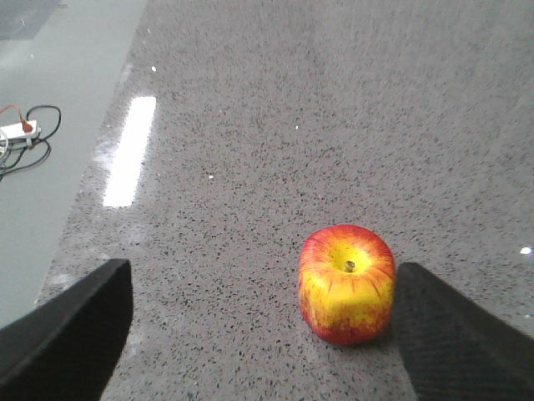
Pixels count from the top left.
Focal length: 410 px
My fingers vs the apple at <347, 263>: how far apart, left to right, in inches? 2.1 in to the right.
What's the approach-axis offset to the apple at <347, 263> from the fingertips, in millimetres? 127 mm.
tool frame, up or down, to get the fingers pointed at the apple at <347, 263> Down.
